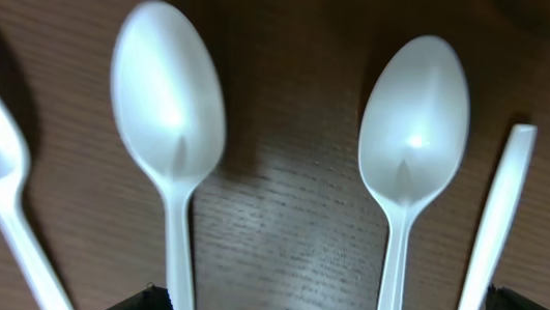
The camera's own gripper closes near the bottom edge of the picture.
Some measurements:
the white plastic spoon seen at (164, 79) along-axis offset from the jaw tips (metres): 0.045
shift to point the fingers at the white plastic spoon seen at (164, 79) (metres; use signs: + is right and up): [-0.053, +0.055]
